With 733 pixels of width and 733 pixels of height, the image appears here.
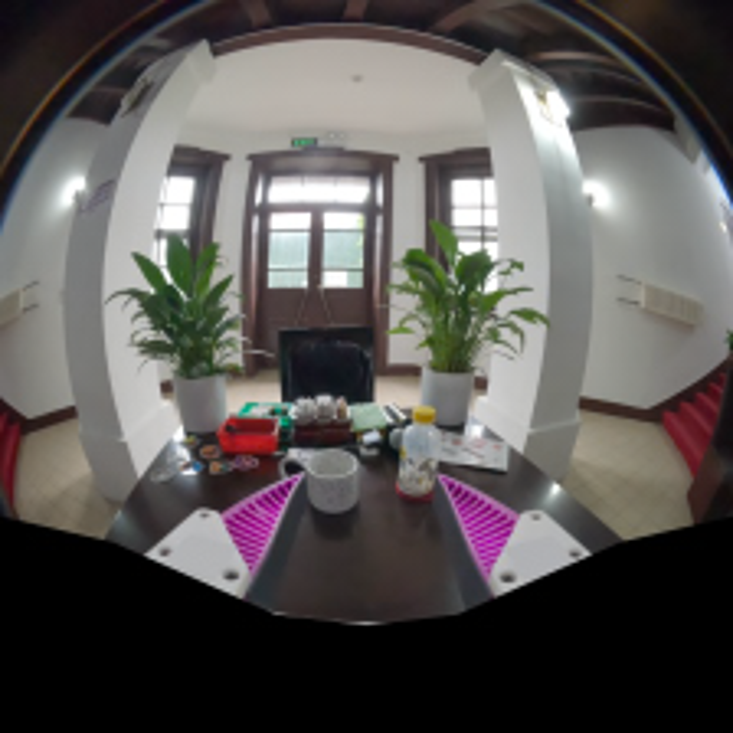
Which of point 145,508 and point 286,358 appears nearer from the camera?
point 145,508

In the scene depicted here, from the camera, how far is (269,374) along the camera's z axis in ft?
11.728

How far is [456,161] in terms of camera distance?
8.935ft

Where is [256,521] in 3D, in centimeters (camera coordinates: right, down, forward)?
(-4.5, 6.3, 9.7)

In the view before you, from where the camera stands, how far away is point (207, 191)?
101.86 inches

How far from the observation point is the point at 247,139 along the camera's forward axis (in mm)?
2548

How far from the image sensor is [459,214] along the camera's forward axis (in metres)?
3.191

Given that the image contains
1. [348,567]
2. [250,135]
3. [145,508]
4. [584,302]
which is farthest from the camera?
[250,135]

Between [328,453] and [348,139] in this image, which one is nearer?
[328,453]

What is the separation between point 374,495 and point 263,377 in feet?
10.515

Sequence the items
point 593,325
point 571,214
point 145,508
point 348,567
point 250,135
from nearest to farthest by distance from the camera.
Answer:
point 348,567 → point 145,508 → point 571,214 → point 593,325 → point 250,135

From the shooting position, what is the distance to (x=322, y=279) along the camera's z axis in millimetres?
3583

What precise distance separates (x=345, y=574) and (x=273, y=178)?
415.5 centimetres

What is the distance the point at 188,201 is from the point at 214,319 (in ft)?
11.717

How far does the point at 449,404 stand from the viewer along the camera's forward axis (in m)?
0.759

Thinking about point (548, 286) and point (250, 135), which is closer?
point (548, 286)

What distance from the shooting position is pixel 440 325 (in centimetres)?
76.8

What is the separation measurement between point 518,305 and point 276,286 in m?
3.042

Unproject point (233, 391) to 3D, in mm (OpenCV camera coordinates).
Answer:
(-1468, 280, 2907)

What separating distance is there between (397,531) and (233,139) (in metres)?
4.260

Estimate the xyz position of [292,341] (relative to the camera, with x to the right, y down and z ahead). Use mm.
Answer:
(-333, -105, 1248)

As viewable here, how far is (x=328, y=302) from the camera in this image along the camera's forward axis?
12.057 ft

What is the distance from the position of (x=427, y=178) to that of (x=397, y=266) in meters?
3.025
